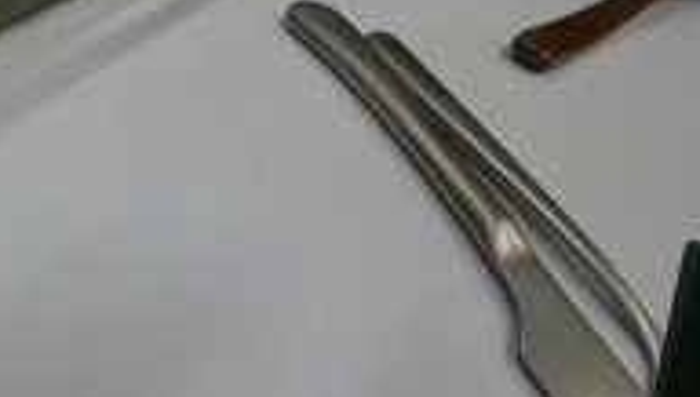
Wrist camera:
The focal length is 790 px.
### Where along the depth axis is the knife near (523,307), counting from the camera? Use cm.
I'd say 19.4cm.

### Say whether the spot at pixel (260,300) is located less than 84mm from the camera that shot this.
no

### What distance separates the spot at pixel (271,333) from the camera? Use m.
0.173m or so.

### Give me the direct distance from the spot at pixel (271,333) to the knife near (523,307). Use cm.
Roughly 6.0cm.

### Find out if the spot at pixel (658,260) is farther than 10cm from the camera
yes

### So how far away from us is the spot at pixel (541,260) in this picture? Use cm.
About 20.7cm from the camera.

